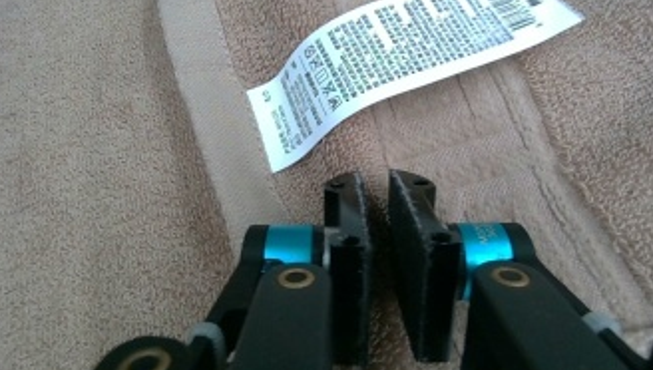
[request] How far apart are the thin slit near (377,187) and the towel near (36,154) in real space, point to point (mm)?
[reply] 109
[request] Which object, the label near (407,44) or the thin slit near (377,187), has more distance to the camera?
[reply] label
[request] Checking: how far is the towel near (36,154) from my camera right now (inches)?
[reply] 5.5
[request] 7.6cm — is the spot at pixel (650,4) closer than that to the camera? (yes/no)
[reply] no
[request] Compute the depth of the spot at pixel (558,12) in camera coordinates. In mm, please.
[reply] 147
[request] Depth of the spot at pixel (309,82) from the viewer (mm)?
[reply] 135
